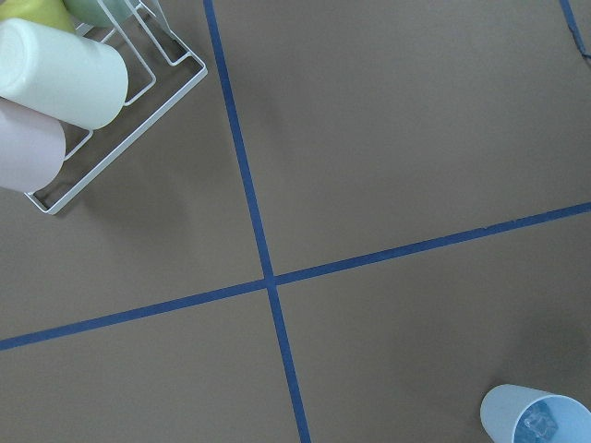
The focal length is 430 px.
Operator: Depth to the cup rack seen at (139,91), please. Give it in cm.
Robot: approximately 45.6 centimeters
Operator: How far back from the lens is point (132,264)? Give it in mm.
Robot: approximately 441 millimeters
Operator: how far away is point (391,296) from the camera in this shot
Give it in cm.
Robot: approximately 44.3 centimeters
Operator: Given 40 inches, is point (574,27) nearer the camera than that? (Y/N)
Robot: Y
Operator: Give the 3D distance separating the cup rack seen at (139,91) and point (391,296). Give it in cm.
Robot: approximately 34.2 centimeters
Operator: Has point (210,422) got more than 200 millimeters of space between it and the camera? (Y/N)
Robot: Y
